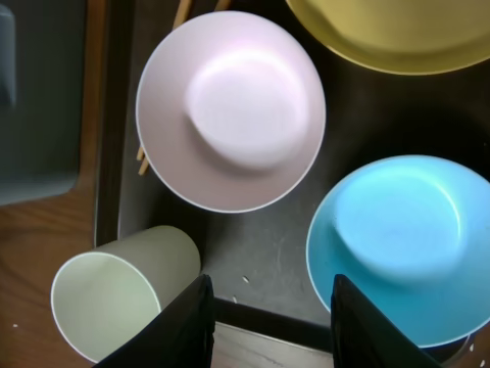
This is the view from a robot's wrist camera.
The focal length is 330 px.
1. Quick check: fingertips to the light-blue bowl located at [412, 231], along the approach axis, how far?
12.8 centimeters.
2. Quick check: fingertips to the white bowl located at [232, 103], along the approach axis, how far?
17.4 centimeters.
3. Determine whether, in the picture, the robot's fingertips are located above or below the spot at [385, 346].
Above.
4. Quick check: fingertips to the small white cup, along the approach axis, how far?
10.9 centimeters.
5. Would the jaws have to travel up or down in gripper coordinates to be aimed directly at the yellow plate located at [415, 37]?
Up.
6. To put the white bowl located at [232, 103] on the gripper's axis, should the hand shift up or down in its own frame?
Up.
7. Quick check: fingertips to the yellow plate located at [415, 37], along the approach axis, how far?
16.3 centimeters.
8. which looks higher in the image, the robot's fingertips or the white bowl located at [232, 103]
The white bowl located at [232, 103].
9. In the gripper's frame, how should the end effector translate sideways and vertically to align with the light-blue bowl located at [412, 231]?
Right: 10.2 centimeters; down: 5.8 centimeters.
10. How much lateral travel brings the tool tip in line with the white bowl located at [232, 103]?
Left: 2.8 centimeters.
